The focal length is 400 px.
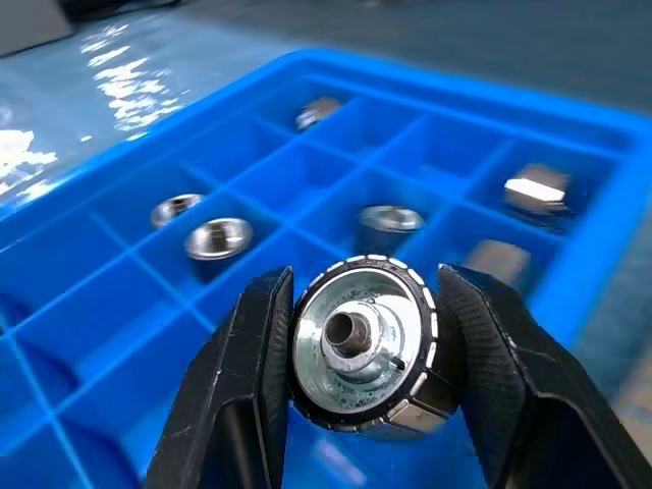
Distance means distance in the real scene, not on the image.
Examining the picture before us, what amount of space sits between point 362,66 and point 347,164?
70mm

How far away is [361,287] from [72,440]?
10.5cm

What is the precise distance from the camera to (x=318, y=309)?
0.320 feet

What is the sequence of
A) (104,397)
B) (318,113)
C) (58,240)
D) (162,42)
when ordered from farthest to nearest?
(162,42), (318,113), (58,240), (104,397)

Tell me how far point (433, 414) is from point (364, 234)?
0.120m

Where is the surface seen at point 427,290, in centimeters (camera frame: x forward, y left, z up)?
(8.5, -2.3, -1.0)

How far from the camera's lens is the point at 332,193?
192mm

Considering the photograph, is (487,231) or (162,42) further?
(162,42)

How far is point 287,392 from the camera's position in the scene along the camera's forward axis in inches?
3.34

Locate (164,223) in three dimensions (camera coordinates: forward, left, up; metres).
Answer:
(0.203, 0.078, 0.010)

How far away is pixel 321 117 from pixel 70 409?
197 millimetres

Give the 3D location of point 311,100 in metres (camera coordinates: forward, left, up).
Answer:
(0.266, 0.004, 0.095)

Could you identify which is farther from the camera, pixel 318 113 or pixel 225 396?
pixel 318 113

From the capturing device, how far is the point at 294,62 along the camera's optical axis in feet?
0.843

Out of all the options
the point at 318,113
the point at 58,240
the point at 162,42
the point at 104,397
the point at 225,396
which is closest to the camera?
the point at 225,396

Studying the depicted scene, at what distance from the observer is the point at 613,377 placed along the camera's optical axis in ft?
0.449

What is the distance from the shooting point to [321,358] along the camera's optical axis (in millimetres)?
90

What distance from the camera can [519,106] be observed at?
0.603 ft

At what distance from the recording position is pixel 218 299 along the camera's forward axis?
16.1 centimetres

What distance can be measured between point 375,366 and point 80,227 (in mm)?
180

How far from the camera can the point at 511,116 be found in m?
0.188

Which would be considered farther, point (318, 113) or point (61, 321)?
point (318, 113)

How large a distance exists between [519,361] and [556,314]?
57 millimetres
